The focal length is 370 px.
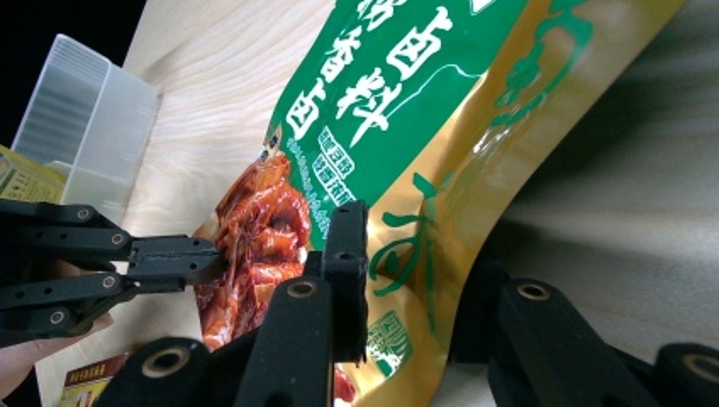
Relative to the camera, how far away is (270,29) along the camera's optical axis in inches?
9.27

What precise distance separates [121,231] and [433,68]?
0.545 ft

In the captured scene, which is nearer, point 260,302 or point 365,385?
point 365,385

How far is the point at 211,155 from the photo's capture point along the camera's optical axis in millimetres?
253

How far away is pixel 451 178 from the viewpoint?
8.7cm

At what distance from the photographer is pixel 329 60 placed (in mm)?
155

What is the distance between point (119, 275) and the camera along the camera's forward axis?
6.68 inches

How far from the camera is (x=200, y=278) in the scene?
0.579 feet

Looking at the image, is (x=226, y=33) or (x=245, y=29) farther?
(x=226, y=33)

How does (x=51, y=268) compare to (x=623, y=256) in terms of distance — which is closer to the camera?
(x=623, y=256)

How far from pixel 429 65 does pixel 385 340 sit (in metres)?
0.083

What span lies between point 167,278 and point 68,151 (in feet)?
1.255

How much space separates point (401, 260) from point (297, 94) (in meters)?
0.107

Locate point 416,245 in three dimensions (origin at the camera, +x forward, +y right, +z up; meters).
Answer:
(0.089, 0.014, -0.010)

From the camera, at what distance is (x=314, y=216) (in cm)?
11.9

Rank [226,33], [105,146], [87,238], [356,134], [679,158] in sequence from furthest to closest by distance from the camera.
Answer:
1. [105,146]
2. [226,33]
3. [87,238]
4. [356,134]
5. [679,158]

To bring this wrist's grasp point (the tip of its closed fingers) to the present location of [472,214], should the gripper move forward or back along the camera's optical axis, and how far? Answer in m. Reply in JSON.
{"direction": "back", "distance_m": 0.033}

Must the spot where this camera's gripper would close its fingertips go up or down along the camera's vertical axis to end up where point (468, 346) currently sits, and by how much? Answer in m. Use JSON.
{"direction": "down", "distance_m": 0.023}

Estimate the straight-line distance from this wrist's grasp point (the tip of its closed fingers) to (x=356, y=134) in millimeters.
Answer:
36

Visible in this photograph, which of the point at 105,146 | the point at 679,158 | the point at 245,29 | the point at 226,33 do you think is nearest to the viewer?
the point at 679,158

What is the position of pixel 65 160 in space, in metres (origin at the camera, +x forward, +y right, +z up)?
(0.436, -0.351, 0.052)

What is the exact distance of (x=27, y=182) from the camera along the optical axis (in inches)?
14.21

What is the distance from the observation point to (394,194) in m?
0.111

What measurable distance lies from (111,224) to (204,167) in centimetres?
7.9

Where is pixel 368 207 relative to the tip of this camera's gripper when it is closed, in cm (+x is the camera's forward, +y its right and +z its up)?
(0.1, -0.6, 0.5)

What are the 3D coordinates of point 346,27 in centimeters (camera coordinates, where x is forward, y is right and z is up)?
(15.3, -0.5, 7.3)

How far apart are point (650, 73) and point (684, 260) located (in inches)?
1.76
